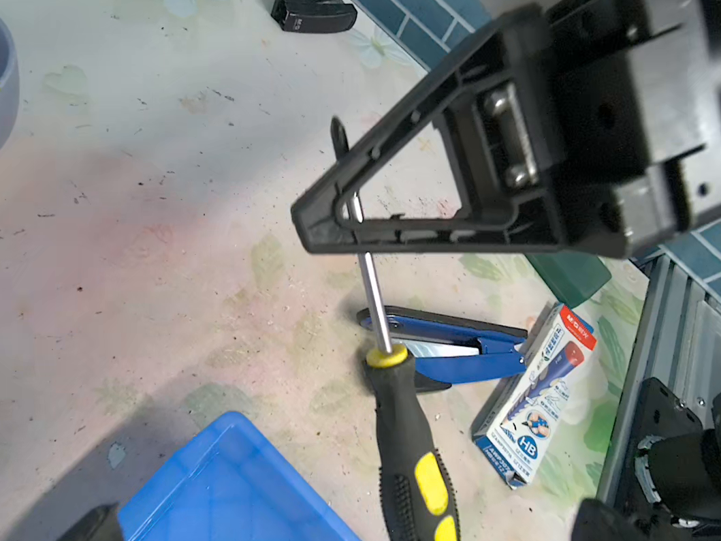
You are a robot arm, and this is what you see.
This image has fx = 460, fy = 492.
Input: Does the gap between the lens and the point at x=600, y=161 exceed 3 inches?
(A) No
(B) Yes
Output: B
Input: Does the gap between the lens and the point at x=513, y=150 exceed 10 inches?
(A) Yes
(B) No
Output: B
Input: Does the gap between the lens and the point at x=355, y=152 exceed 3 inches?
(A) No
(B) Yes
Output: B
Input: Does the gap between the lens and the point at x=107, y=287 exceed 7 inches?
(A) Yes
(B) No
Output: A
Input: Does the gap between the lens and the point at x=461, y=144 exceed 11 inches?
(A) Yes
(B) No
Output: B
Input: Does the gap between the lens and the point at x=679, y=55 exceed 8 inches?
(A) No
(B) Yes
Output: A
